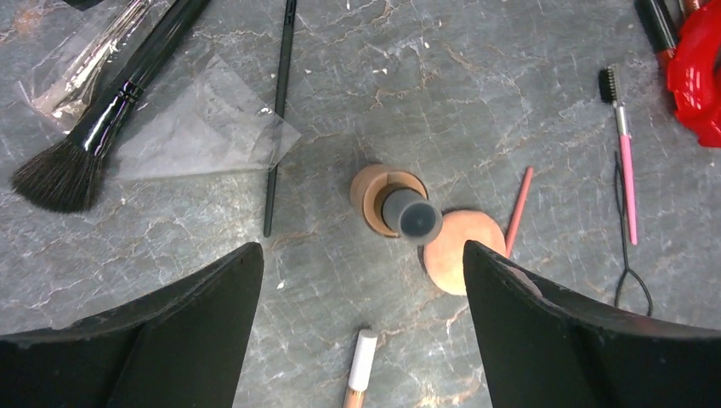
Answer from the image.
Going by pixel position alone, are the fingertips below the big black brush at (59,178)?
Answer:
yes
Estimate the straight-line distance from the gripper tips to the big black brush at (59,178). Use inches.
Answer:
6.7 in
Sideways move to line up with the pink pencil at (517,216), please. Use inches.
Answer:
4.3 in right
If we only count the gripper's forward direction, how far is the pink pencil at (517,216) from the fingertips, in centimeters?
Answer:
7.6 cm
